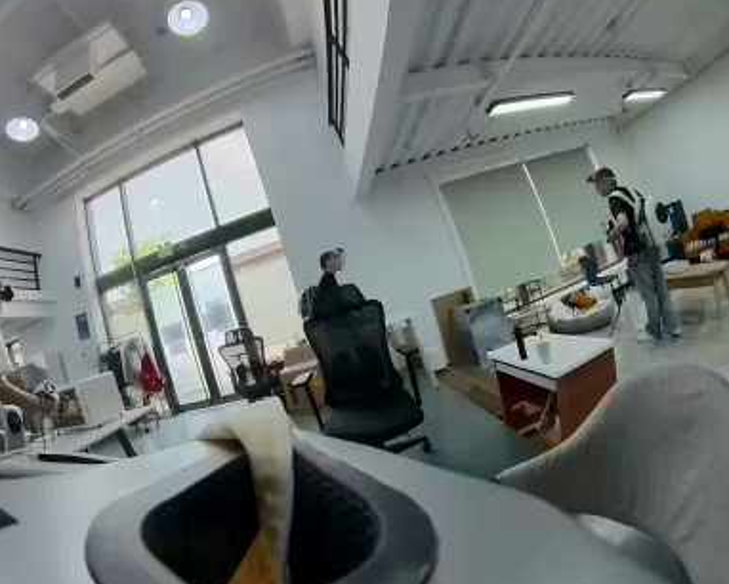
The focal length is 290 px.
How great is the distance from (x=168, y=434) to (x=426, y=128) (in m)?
4.801

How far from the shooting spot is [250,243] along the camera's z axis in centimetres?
392.7

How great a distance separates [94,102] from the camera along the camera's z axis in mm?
2635

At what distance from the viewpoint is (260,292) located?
3924 mm

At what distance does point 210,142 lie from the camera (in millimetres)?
3887

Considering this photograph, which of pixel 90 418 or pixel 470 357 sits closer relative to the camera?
pixel 90 418

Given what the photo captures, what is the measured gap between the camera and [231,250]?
12.780 feet

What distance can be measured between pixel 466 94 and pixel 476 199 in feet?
5.756

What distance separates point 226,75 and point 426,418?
4946 mm

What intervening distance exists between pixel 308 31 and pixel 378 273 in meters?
3.537

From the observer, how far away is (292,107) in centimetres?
380.4

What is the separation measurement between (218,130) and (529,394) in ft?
16.619

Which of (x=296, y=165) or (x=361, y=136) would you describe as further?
(x=296, y=165)

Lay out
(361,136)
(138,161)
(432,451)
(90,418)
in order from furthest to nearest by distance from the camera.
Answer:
(138,161)
(361,136)
(432,451)
(90,418)

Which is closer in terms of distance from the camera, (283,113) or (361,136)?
(361,136)

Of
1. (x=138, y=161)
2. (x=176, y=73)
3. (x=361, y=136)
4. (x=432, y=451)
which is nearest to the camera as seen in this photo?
(x=432, y=451)

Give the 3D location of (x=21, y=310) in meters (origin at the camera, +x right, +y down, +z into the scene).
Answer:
(-5.623, 0.341, 2.640)

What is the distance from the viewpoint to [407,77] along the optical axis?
2.090 metres

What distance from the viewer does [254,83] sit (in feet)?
11.574

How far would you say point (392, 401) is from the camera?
5.212 feet

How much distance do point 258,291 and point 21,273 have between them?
15.230ft

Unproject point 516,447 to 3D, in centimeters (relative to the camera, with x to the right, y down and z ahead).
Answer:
(88.6, 84.2, 151.8)

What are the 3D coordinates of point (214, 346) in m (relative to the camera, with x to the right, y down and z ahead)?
(-2.180, 0.835, 3.834)
